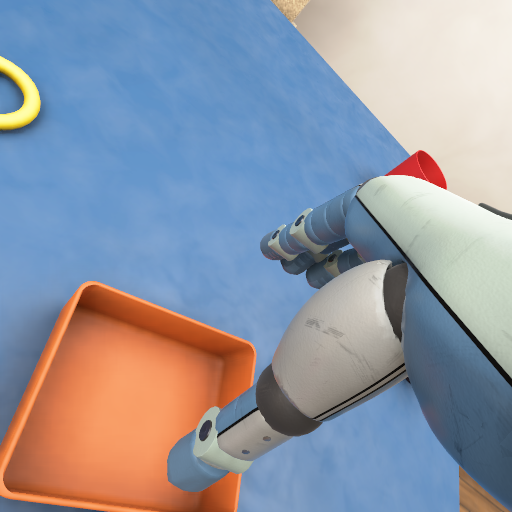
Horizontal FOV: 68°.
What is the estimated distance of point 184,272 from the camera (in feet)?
1.148

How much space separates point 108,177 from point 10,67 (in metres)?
0.113

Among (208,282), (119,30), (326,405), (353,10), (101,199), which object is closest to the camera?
(326,405)

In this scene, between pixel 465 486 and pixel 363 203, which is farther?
pixel 465 486

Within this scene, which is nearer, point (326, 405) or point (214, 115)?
point (326, 405)

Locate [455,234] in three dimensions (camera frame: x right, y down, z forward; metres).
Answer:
(0.036, -0.004, 0.069)

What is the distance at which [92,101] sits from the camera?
0.364 meters

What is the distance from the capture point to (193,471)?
10.8 cm

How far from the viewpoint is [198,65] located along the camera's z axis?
48.6cm

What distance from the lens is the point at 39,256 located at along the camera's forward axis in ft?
0.918

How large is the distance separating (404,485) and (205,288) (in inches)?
11.95

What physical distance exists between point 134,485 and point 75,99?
0.325 metres

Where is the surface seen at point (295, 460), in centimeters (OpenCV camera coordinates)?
(3.5, 18.3, 34.1)

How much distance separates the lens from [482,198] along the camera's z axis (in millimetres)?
1861

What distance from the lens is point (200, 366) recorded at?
0.319 meters

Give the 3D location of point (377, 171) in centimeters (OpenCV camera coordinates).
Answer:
(21.5, -15.0, 67.7)

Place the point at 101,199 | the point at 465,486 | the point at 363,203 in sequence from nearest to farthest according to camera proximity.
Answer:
the point at 363,203 < the point at 101,199 < the point at 465,486

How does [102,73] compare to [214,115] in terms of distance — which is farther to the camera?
[214,115]

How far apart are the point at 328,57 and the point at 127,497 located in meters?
1.787

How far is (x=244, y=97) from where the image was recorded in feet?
1.705

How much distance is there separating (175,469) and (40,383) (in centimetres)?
13.2

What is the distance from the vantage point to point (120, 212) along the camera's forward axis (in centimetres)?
33.5

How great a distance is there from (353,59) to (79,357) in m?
1.729
